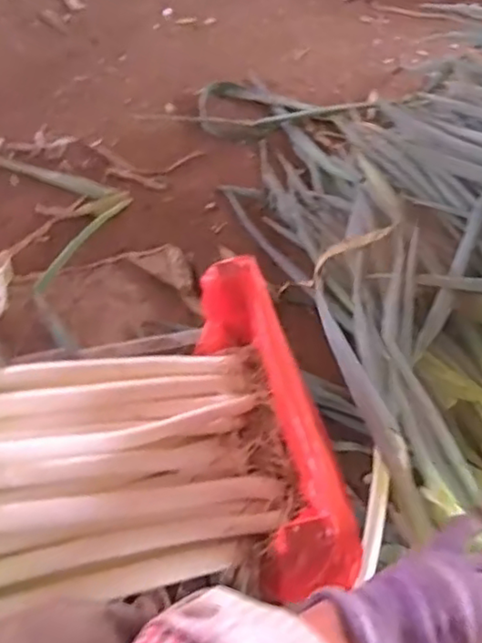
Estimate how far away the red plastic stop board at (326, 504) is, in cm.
59.6
